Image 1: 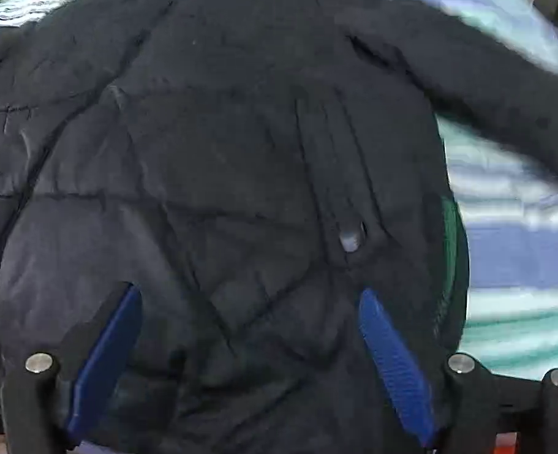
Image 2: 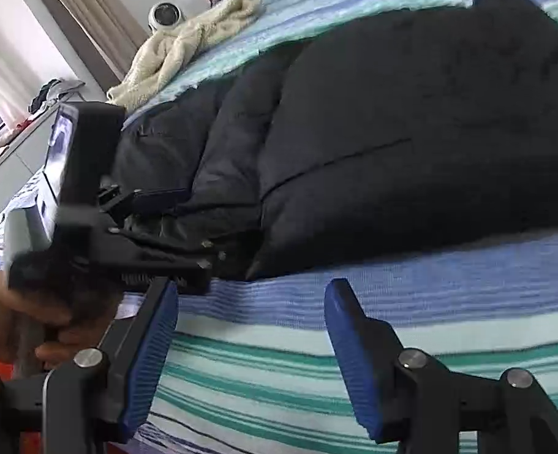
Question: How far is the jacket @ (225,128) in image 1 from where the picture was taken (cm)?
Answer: 22.7 cm.

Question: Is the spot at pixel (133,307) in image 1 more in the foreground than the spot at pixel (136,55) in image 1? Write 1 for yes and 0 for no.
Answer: 1

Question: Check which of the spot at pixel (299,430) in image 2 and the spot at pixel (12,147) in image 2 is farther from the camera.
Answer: The spot at pixel (12,147) in image 2.

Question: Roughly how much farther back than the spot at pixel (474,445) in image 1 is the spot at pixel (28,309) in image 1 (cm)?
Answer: 11.4 cm.

